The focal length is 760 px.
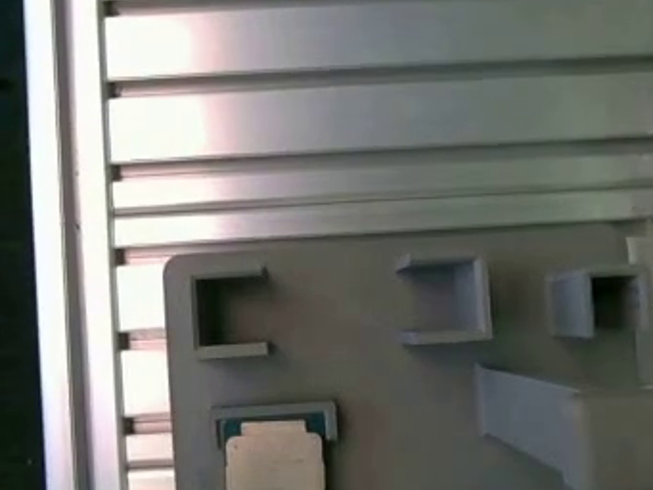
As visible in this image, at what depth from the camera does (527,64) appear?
0.375 m

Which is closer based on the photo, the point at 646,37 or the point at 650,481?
the point at 650,481

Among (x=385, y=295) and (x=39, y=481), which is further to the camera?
(x=39, y=481)

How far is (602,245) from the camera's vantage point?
1.193 feet

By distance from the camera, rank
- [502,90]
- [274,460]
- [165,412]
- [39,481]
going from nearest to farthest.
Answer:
[274,460]
[165,412]
[502,90]
[39,481]

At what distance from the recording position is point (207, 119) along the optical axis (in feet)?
1.195

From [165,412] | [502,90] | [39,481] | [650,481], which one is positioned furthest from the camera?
[39,481]

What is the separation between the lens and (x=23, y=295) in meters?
1.173

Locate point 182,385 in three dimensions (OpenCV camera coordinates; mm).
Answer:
(-66, 65, 345)

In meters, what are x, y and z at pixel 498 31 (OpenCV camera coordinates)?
(0.082, -0.102, 0.375)

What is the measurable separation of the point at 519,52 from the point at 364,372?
0.559 ft

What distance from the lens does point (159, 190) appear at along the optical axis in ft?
1.184

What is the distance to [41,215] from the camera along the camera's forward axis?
13.97 inches

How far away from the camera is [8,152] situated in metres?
1.195

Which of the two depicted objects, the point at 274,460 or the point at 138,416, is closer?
the point at 274,460

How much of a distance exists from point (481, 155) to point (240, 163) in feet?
0.378

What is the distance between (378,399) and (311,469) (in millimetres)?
46

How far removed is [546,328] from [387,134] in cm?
11.8

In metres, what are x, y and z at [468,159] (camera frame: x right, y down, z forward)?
(0.067, -0.040, 0.369)

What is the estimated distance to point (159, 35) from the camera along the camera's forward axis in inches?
14.44

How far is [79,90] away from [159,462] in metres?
0.181

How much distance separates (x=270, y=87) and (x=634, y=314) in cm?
19.4

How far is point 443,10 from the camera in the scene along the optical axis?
374 millimetres
